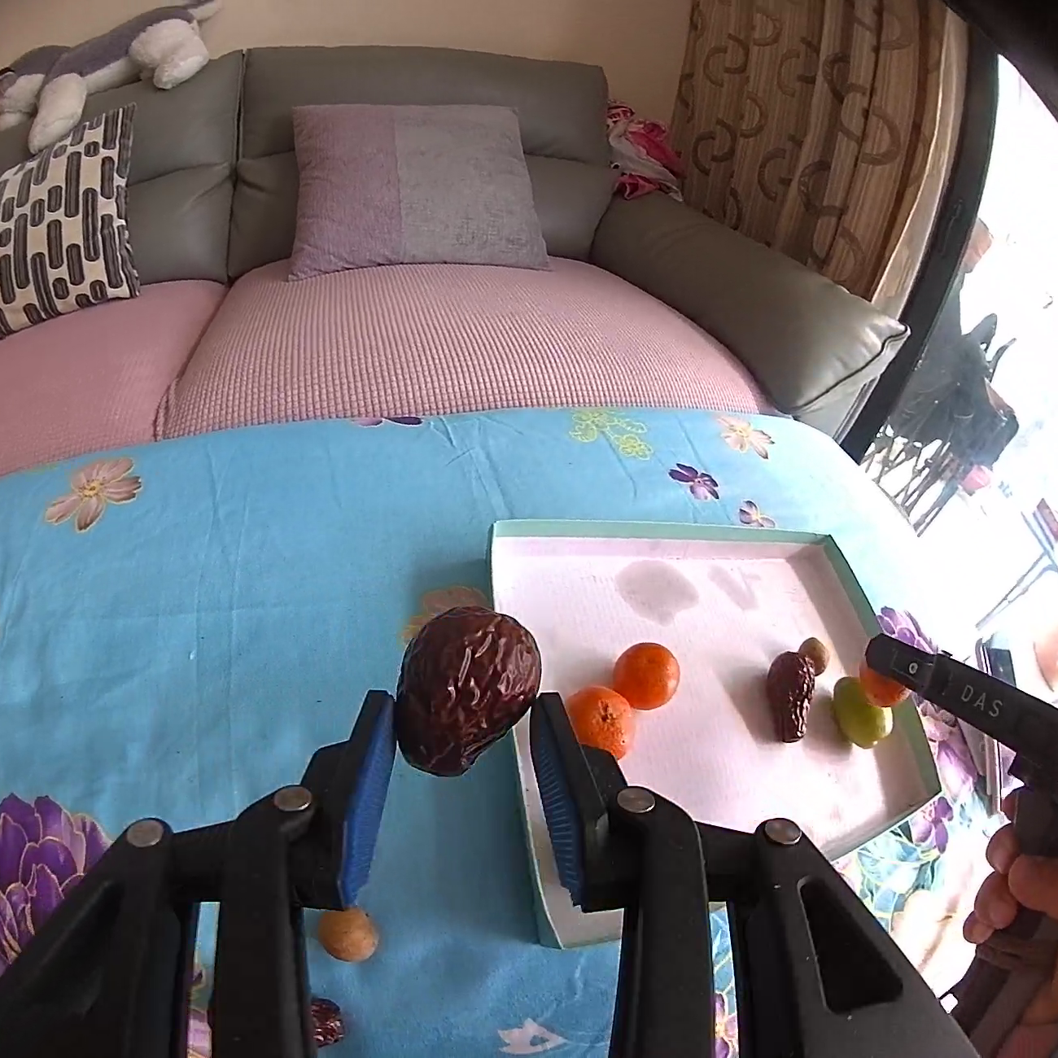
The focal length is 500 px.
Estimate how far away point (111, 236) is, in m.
0.514
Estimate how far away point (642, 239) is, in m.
0.734
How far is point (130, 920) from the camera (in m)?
0.045
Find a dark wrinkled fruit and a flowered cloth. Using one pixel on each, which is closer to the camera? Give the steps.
Dark wrinkled fruit: at (469, 677), depth ≈ 11.1 cm
Flowered cloth: at (124, 637), depth ≈ 24.7 cm
Comparison: 11.1 < 24.7
Closer to the camera: dark wrinkled fruit
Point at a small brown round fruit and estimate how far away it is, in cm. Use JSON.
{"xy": [347, 934], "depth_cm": 15.8}
